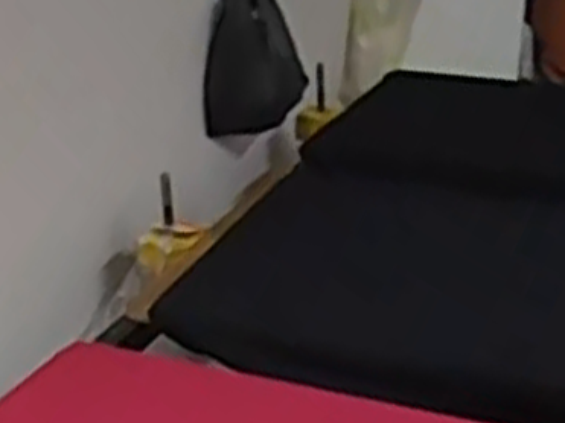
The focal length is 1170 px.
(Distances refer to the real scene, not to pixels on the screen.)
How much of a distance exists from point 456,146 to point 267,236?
0.825 feet

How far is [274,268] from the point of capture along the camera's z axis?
1.363 meters

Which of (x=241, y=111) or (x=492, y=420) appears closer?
(x=492, y=420)

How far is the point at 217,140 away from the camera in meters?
1.691

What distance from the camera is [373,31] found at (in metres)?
2.006

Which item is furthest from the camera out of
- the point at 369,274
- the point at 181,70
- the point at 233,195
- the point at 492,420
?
the point at 233,195

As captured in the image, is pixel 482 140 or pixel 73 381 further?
pixel 482 140

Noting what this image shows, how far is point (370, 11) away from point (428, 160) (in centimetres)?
65.6

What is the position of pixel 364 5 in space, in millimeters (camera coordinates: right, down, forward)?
(140, -349, 2000)

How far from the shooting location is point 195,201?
1659 millimetres

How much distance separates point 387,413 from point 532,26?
1.142m

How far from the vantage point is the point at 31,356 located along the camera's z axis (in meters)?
1.274

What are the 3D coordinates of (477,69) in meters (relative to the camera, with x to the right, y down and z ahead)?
(0.331, -0.241, 1.992)

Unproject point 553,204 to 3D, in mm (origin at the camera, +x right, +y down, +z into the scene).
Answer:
(320, -8, 1372)

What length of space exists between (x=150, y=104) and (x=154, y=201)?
12.0 centimetres

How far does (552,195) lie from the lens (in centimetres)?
137.0

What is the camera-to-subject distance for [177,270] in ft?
4.468

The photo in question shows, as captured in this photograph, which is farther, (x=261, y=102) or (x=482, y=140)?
(x=261, y=102)

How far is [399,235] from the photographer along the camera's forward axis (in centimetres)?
140.8

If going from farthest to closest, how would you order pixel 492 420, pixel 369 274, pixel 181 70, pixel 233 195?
pixel 233 195, pixel 181 70, pixel 369 274, pixel 492 420

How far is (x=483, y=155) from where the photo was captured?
1.395m

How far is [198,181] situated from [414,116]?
36.8cm

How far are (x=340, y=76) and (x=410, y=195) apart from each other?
676 mm
